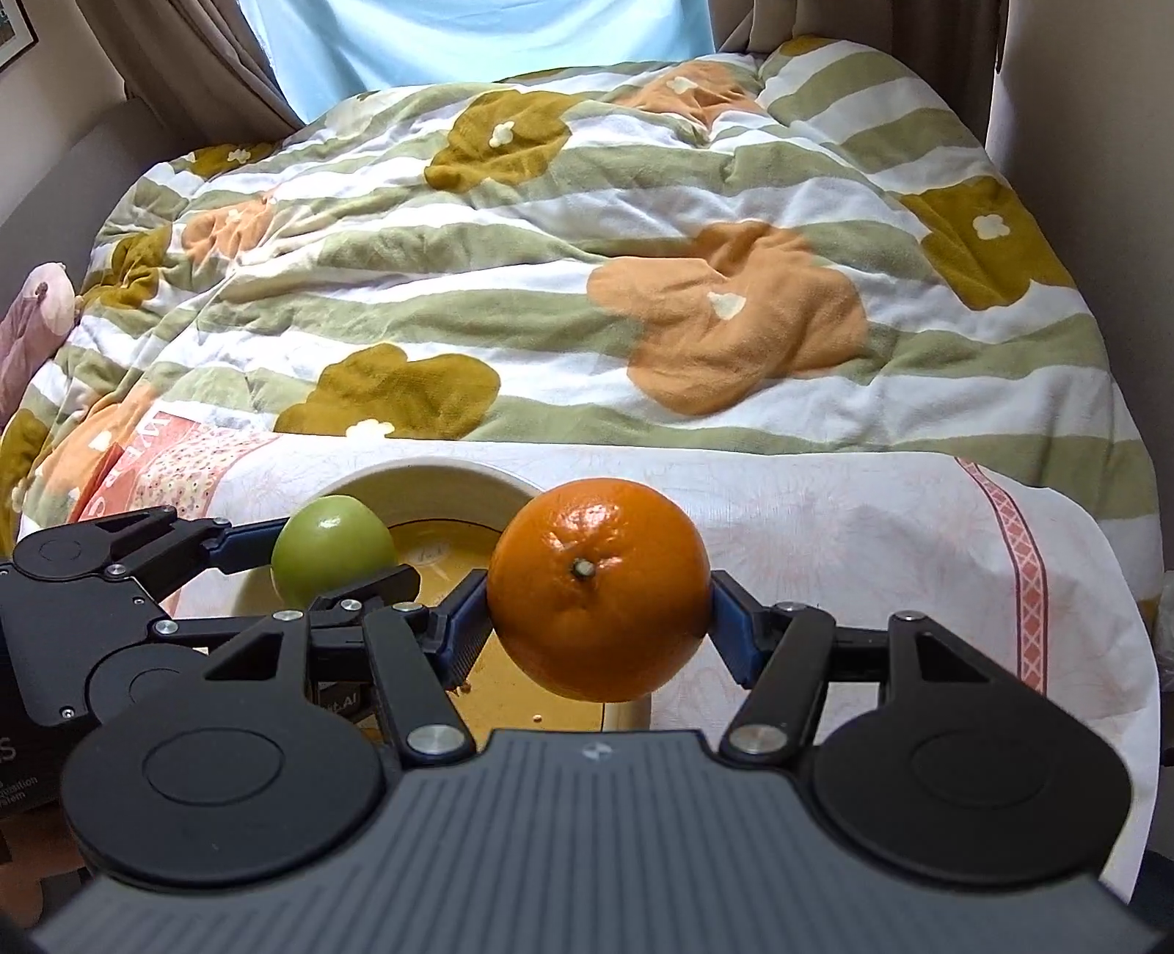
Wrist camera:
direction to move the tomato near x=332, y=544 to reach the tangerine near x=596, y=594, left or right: right
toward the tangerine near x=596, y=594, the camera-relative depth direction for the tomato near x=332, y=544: closer
